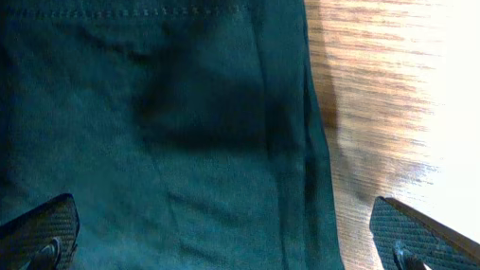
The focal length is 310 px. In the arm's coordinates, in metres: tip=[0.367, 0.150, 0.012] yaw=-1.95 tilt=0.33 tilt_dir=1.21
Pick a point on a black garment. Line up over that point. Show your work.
Black garment: at (123, 89)
Where the gripper would land: (247, 176)
Gap right in the image ≈ -0.050 m
Gap up in the image ≈ 0.026 m
Image right, in the arm's axes = (cos(yaw), sin(yaw)) = (cos(-1.95), sin(-1.95)) = (-0.370, -0.929)
Image up, in the arm's axes = (-sin(yaw), cos(yaw)) = (0.929, -0.370)
Move = gap right * image right + gap up * image up = -0.050 * (-0.370, -0.929) + 0.026 * (0.929, -0.370) = (0.043, 0.037) m
Goal = tip + move = (0.367, 0.150) + (0.043, 0.037) = (0.410, 0.187) m
Length of the move = sqrt(0.043^2 + 0.037^2) = 0.057 m
Lined up before moving (within 0.02 m)? 0.057 >= 0.02, so no
